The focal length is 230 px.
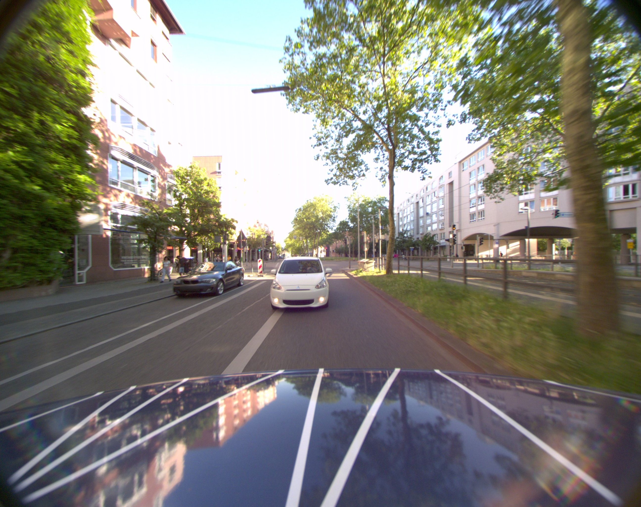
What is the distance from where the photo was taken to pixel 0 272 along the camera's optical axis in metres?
7.89

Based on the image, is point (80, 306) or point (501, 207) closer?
point (80, 306)

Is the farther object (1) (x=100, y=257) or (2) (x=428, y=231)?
(2) (x=428, y=231)

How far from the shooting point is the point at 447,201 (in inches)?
2000

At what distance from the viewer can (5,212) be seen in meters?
7.74

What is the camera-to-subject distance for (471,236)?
45496mm

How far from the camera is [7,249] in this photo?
26.2ft

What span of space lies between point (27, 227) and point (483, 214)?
168 feet

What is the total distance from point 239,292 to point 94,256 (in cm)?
958

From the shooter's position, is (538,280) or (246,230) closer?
(538,280)

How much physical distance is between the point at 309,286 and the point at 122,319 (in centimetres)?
536

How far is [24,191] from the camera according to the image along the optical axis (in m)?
8.08

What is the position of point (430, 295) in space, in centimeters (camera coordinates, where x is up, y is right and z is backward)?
(-123, 338, -701)

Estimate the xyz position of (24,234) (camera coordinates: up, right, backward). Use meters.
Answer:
(0.80, -11.18, -8.46)

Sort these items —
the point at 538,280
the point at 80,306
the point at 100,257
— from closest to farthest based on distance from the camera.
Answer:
the point at 80,306 → the point at 538,280 → the point at 100,257

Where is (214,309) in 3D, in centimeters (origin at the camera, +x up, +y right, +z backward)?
(-171, -345, -722)

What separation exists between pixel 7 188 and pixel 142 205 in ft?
18.9

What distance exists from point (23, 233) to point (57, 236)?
1311mm

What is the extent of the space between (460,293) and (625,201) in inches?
1459

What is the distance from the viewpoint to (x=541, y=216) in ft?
106

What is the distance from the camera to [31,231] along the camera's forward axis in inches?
343

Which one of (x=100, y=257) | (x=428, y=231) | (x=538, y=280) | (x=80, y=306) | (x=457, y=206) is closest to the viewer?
(x=80, y=306)

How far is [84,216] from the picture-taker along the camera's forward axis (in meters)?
11.4
